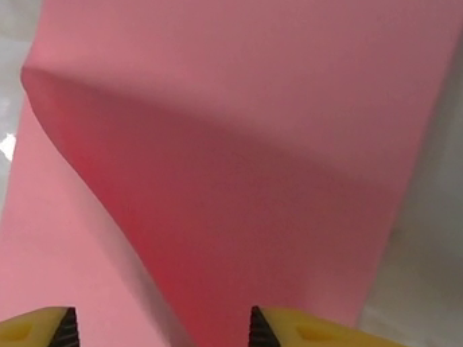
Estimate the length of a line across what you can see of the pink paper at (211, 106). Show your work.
True size ≈ 9.9 cm
Endpoints: (25, 67), (416, 150)
Size in the image = √((416 - 25)² + (150 - 67)²) = 400 px
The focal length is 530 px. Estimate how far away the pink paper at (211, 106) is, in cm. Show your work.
Depth = focal length × true size / size in the image = 530 × 9.9 / 400 = 13.1 cm
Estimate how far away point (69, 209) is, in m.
0.144
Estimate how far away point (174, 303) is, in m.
0.135
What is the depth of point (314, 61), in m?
0.117
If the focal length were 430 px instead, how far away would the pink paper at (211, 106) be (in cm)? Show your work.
Depth = focal length × true size / size in the image = 430 × 9.9 / 400 = 10.6 cm
